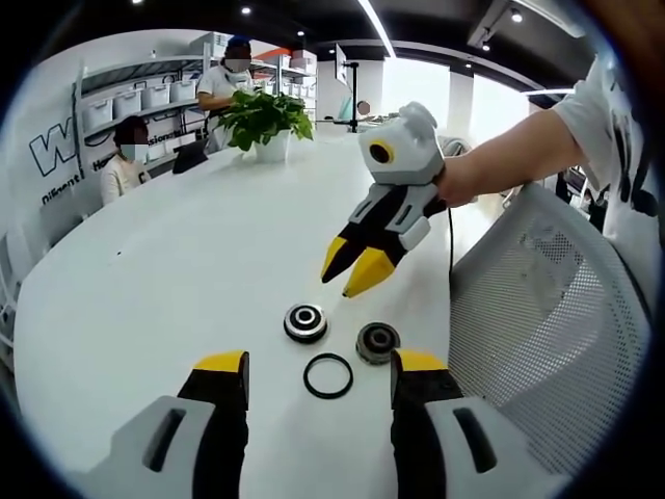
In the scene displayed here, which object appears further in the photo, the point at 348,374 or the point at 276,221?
the point at 276,221

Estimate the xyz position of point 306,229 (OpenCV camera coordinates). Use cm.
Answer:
(-4.2, -4.3, 38.0)

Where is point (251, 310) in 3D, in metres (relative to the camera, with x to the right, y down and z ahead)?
(-0.090, 0.065, 0.238)

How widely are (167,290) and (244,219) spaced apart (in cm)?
20.8

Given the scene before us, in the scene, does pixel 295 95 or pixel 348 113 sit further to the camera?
pixel 295 95

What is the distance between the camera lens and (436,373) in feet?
0.257

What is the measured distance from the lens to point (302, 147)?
3.380ft

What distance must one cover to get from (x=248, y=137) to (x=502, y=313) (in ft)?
2.790

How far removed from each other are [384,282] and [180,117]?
3022mm

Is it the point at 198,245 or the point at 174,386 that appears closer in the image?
the point at 174,386

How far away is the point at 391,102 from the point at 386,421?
208.54 inches

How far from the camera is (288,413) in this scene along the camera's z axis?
150 mm

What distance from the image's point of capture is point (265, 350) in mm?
198

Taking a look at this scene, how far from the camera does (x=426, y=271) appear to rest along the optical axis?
29.8 cm

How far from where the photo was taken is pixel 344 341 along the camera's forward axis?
0.693ft

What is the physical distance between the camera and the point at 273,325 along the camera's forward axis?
0.223 metres

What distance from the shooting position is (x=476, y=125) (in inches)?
132.89
